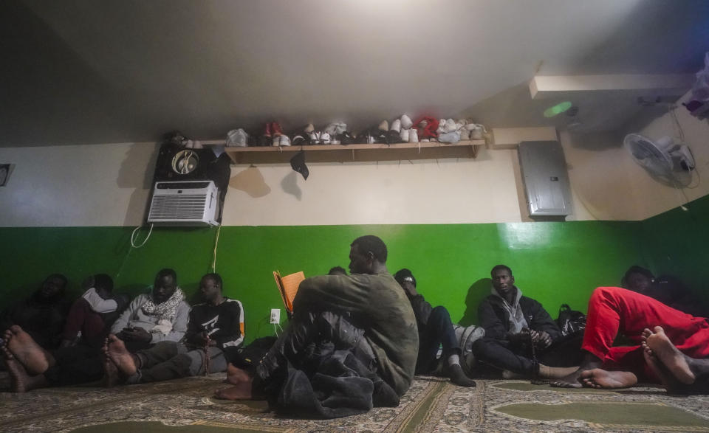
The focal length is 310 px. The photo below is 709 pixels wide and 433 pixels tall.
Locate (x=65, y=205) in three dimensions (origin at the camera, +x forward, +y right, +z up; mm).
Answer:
(4008, -3756, 144)

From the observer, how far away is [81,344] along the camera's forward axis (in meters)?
2.83

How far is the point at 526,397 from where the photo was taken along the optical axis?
5.21 feet

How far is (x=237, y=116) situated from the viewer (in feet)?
12.2

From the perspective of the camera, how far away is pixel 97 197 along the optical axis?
402cm

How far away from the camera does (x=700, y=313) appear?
274cm

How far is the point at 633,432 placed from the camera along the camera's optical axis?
0.96 metres

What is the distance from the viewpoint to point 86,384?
2.16 meters

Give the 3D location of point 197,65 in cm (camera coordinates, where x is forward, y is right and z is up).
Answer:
(298, -152, 146)

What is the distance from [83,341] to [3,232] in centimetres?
239

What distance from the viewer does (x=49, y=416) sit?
1.22 m

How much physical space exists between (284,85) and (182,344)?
8.63 ft

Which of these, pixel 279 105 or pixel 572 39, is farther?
pixel 279 105

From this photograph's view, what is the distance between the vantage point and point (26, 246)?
12.5 ft

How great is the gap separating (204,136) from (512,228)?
408cm

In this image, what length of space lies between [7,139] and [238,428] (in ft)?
18.5

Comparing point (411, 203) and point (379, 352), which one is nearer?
point (379, 352)

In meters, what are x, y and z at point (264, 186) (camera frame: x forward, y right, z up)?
(3.91, -1.15, 0.37)

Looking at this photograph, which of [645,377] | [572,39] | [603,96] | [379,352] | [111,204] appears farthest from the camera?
[111,204]

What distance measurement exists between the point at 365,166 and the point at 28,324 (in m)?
3.85

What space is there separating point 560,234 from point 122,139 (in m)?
5.67

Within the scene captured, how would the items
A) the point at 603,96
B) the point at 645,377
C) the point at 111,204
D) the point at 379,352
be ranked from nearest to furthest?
1. the point at 379,352
2. the point at 645,377
3. the point at 603,96
4. the point at 111,204

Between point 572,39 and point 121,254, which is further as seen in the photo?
point 121,254
